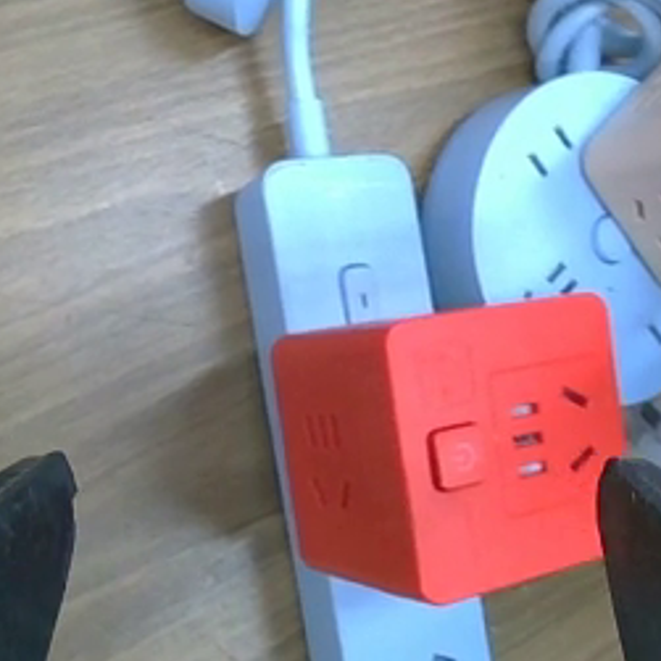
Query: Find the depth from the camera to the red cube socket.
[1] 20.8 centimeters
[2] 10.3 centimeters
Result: [1]
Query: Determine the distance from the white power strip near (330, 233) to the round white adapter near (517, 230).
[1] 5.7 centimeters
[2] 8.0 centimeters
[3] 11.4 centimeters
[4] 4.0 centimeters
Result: [1]
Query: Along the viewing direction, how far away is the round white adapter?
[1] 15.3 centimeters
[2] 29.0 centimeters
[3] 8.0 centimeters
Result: [2]
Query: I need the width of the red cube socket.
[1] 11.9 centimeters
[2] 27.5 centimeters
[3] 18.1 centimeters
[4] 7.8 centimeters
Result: [4]
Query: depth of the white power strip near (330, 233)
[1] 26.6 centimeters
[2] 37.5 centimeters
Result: [1]
